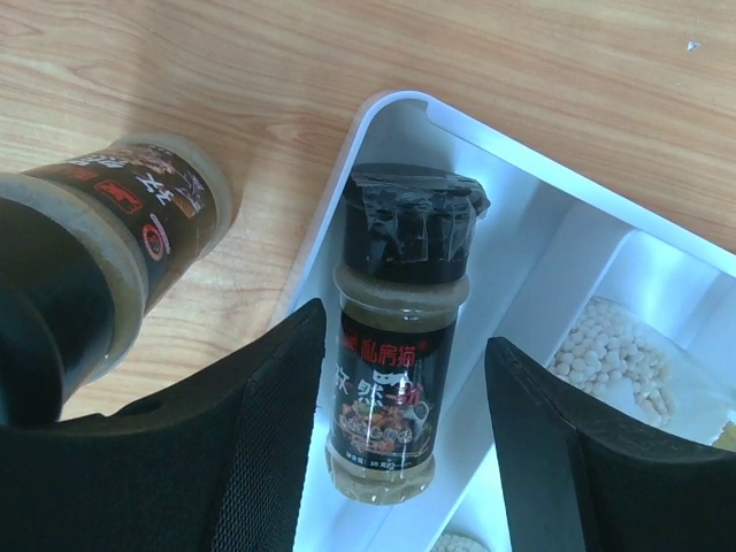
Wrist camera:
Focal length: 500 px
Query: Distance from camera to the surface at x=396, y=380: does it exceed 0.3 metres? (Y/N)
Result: N
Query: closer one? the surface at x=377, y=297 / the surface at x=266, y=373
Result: the surface at x=266, y=373
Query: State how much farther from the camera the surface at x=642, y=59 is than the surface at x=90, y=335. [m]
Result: approx. 0.080 metres
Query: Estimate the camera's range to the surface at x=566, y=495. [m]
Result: approx. 0.073 metres
